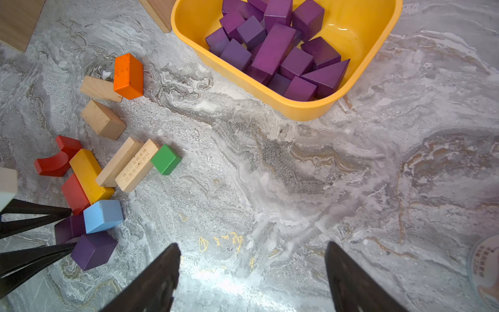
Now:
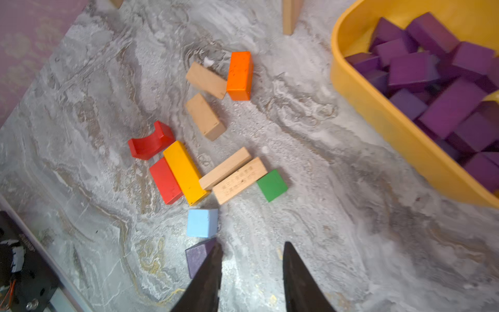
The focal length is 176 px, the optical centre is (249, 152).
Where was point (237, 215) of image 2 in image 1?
[143, 197]
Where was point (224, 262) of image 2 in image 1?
[137, 243]
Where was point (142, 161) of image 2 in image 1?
[57, 179]
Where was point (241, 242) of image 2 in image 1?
[149, 219]
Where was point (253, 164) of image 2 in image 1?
[146, 146]
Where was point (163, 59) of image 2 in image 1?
[68, 84]
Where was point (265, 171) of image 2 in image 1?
[156, 149]
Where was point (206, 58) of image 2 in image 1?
[104, 72]
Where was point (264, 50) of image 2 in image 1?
[150, 50]
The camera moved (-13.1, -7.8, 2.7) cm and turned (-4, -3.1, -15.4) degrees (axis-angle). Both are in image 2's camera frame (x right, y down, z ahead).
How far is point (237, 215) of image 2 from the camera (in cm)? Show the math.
Match in image 1: (143, 197)
Lens distortion: small
With the camera's turn undone = (143, 197) rotated by (4, 3.1, 15.4) degrees = (150, 156)
Shift in x = 150 - 237 = -87 px
Pixels from centre = 150 - 249 = -99 px
Depth = (focal length * move right - pixels from centre * move ahead) / shift = (176 * (-13.1) - (-99) * 2.7) / (-87) = (-2305.6 - (-267.3)) / (-87) = -2038.3 / (-87) = 23.4 cm
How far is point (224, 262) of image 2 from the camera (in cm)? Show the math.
Match in image 1: (137, 243)
Lens distortion: small, but non-square pixels can throw off triangulation
Estimated depth ≈ 23.0 cm
